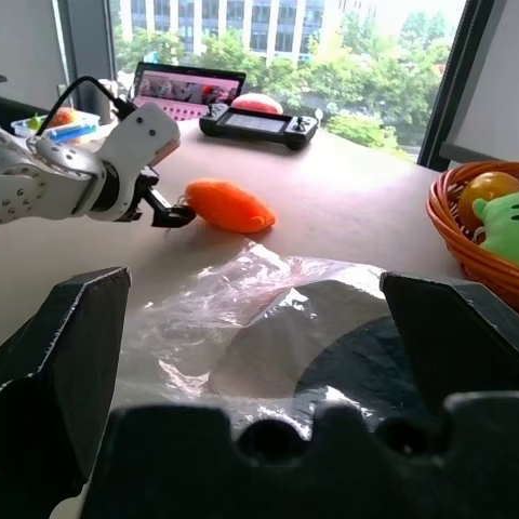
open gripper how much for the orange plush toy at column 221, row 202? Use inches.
2.0
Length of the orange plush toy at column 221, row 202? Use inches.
3.7
